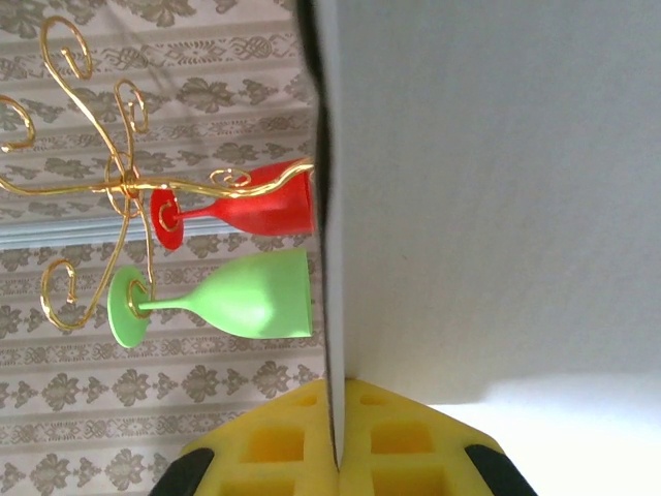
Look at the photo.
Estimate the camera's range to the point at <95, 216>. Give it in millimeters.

815mm.

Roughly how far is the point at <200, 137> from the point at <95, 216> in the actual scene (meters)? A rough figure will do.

0.39m.

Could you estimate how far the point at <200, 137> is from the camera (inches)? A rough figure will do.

23in.

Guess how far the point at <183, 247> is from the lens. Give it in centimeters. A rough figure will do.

84cm.

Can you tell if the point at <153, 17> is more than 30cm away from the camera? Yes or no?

Yes.

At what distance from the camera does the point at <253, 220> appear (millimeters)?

430mm.

